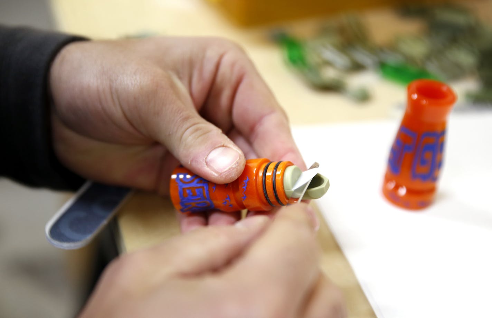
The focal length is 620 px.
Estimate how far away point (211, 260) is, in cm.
26.9
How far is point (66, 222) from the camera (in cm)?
35.5
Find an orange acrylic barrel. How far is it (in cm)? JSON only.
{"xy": [419, 145], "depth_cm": 35.8}
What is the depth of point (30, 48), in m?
0.379
